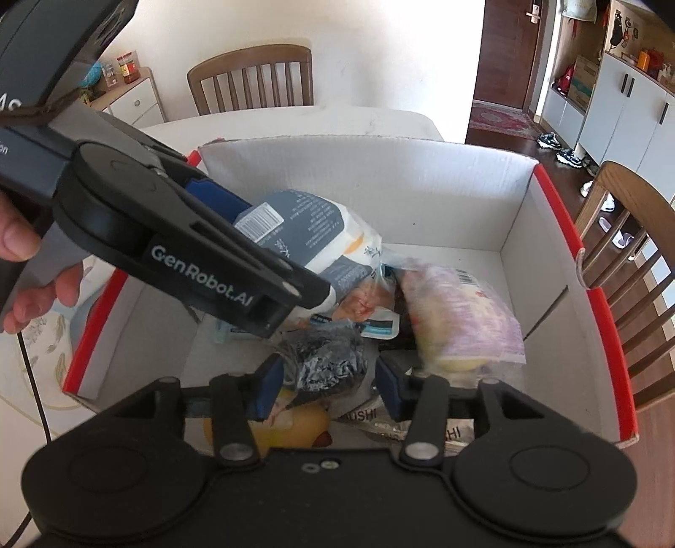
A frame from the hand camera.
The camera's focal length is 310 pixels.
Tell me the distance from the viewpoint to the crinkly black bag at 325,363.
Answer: 0.166 m
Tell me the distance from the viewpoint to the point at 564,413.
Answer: 0.140 m
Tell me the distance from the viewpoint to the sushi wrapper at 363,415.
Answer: 0.170 m
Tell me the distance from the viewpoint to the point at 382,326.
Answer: 0.210 m
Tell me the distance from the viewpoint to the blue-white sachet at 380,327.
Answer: 0.209 m
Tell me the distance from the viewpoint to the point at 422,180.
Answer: 0.232 m
